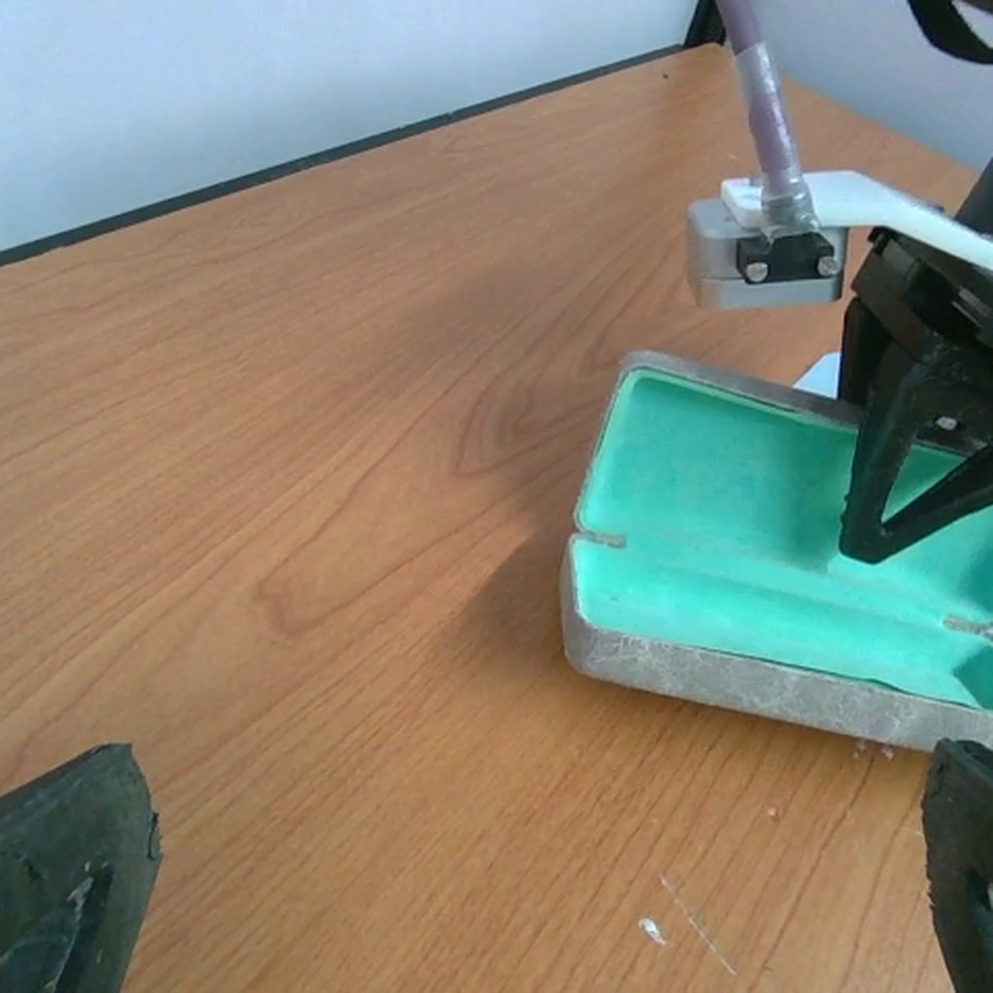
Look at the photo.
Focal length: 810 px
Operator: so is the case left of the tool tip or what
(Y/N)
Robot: N.
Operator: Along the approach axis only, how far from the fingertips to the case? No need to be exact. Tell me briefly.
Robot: Still 169 mm.
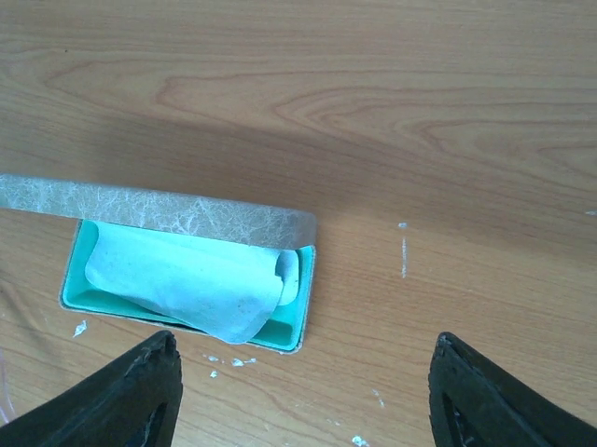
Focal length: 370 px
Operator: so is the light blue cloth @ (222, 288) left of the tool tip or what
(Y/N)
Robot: Y.
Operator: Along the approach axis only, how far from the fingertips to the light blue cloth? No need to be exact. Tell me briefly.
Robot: Still 111 mm.
